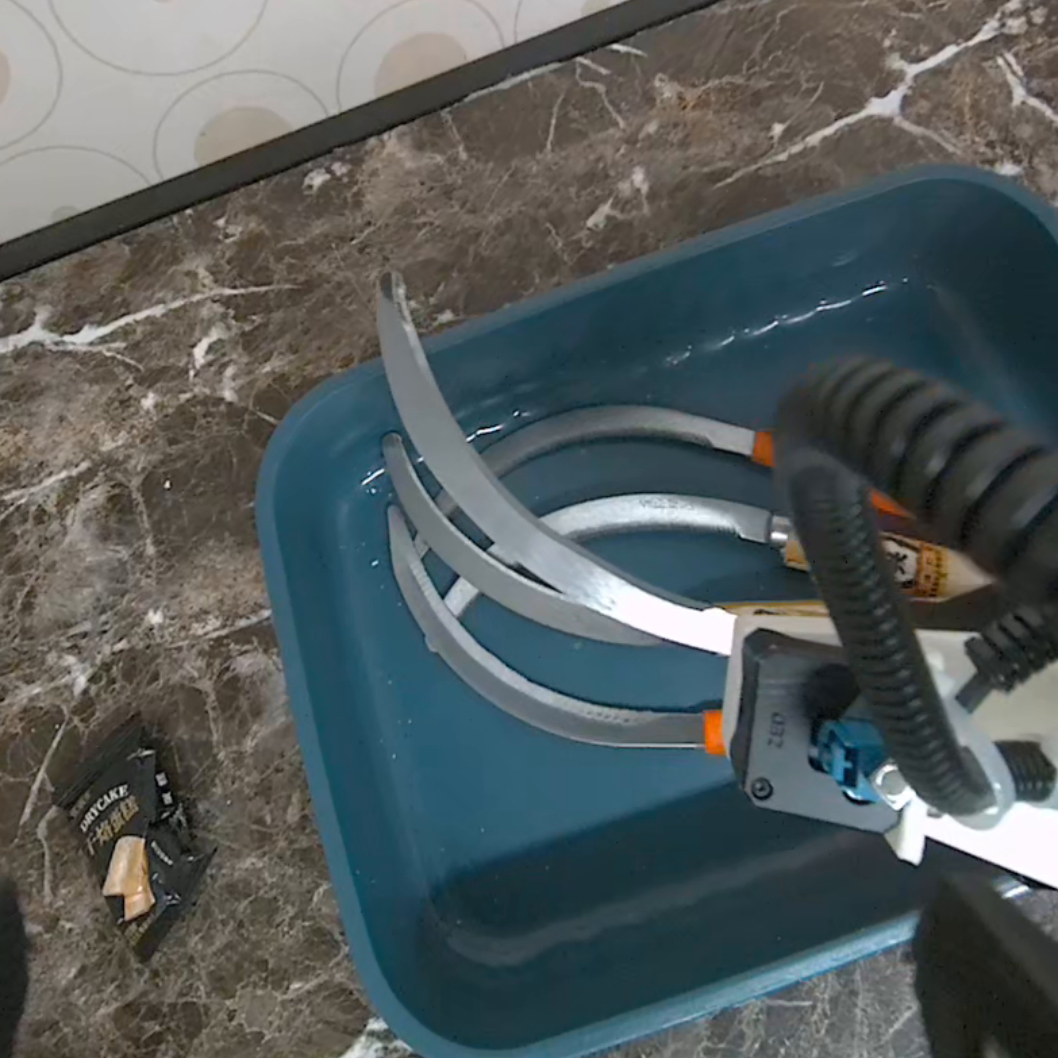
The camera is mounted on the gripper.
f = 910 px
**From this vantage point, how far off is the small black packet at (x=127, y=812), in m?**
0.385 meters

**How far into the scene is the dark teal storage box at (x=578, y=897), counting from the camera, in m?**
0.369 meters

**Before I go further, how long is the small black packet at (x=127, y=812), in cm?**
7.8 centimeters

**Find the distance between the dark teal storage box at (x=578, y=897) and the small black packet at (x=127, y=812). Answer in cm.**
19.2 centimeters

